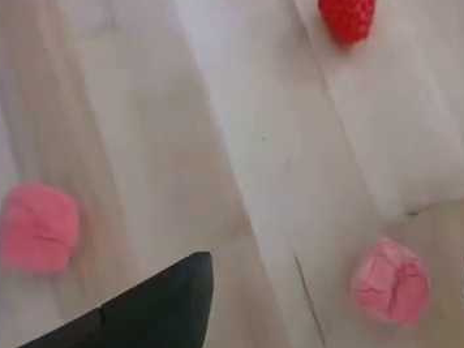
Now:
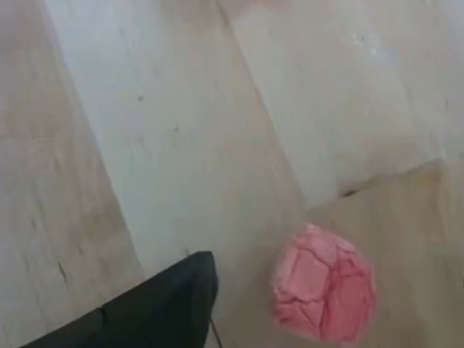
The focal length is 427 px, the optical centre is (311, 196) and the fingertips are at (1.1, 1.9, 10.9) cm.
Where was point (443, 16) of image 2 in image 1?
out of view
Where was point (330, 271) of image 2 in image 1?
[397, 271]
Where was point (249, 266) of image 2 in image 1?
[337, 264]
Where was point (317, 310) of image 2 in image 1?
[386, 298]
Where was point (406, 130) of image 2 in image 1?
[459, 165]
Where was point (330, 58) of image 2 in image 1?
[402, 108]
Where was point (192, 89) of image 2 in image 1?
[299, 132]
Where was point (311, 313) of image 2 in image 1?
[382, 300]
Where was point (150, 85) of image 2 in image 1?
[270, 129]
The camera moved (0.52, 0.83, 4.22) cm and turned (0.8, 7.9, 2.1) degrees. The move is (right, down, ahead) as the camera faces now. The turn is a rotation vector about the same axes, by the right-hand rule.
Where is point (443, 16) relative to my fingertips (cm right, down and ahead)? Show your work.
Match in image 1: out of view, so can't triangulate
Depth by eye ≈ 13.3 cm
Right of the camera = (x − centre x) × depth / focal length = (443 − 311) × 13.3 / 427 = 4.1 cm
Down from the camera = (y − centre y) × depth / focal length = (16 − 196) × 13.3 / 427 = -5.6 cm
Offset = (right, down, depth) − fingertips = (4.1, -5.6, 13.3) − (1.1, 1.9, 10.9) = (3.0, -7.5, 2.4) cm
Would the fingertips close on that exact spot? no
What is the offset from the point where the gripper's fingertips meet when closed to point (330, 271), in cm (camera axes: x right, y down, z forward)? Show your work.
Match in image 1: (397, 271)
Lens distortion: small
Without the rotation = (397, 271) rotated by (-0.8, -7.9, -2.1) degrees = (340, 274)
Shift in x = 340 − 330 = 10 px
Pixels from centre = 340 − 311 = 29 px
Depth = (focal length × move right − pixels from centre × move ahead) / shift = (427 × 0.52 − 29 × 4.22) / 10 = (222.04 − 122.38) / 10 = 99.66 / 10 = 10.0 cm
Right of the camera = (x − centre x) × depth / focal length = (330 − 311) × 10.0 / 427 = 0.4 cm
Down from the camera = (y − centre y) × depth / focal length = (271 − 196) × 10.0 / 427 = 1.8 cm
Offset = (right, down, depth) − fingertips = (0.4, 1.8, 10.0) − (1.1, 1.9, 10.9) = (-0.7, -0.1, -0.9) cm
Would the fingertips close on that exact spot? yes
